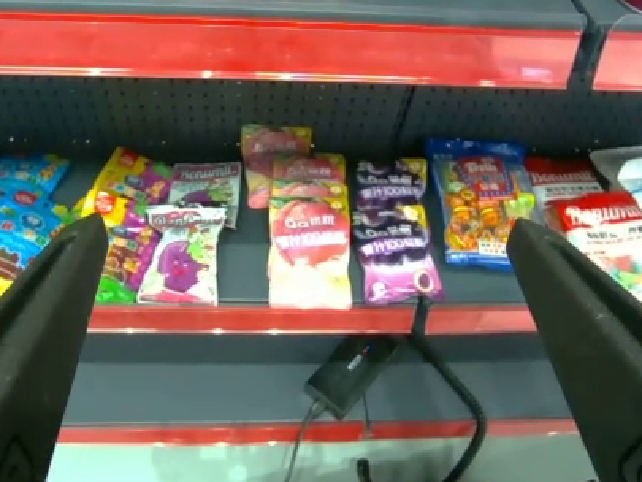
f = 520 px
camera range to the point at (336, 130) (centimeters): 83.8
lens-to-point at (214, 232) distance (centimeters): 70.2
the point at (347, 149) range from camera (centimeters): 86.8
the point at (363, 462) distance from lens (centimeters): 94.8
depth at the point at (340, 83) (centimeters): 77.5
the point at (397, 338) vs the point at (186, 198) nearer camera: point at (186, 198)
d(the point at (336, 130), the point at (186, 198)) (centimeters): 26.5
